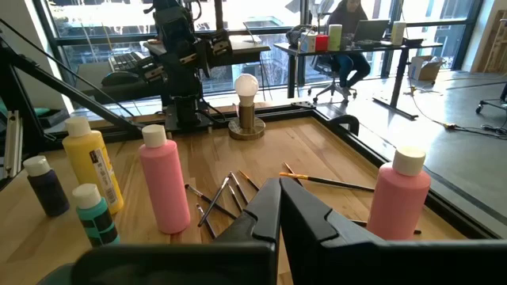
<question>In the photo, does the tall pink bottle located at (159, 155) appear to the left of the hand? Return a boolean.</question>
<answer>True</answer>
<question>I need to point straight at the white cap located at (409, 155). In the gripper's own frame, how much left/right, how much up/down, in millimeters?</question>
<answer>136 mm to the right; 44 mm down</answer>
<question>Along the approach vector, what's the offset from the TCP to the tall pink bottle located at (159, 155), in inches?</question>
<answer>7.8 in</answer>
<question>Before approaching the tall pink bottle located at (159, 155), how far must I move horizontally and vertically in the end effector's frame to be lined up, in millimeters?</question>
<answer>135 mm to the left; 72 mm down</answer>
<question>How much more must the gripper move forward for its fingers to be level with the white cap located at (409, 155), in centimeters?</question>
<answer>13.3 cm</answer>
